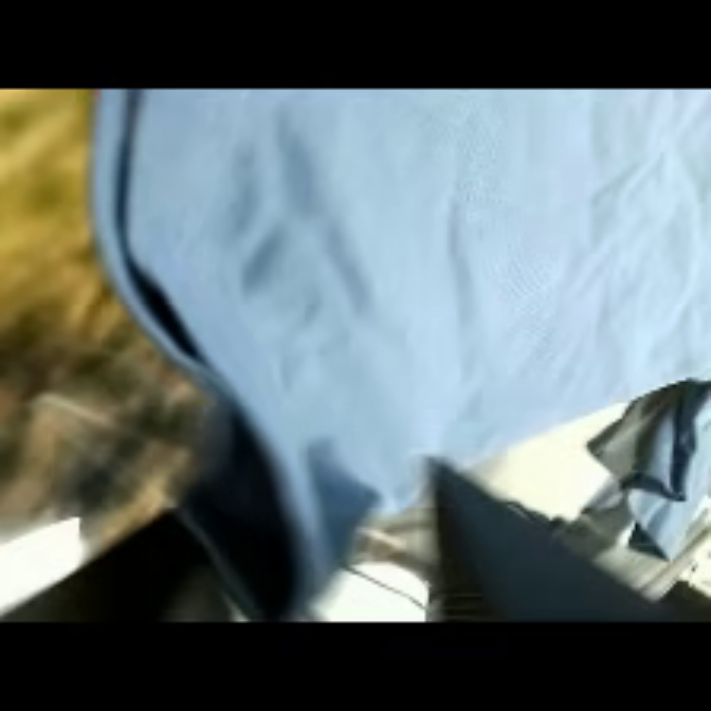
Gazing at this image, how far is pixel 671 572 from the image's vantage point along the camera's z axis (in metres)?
0.697
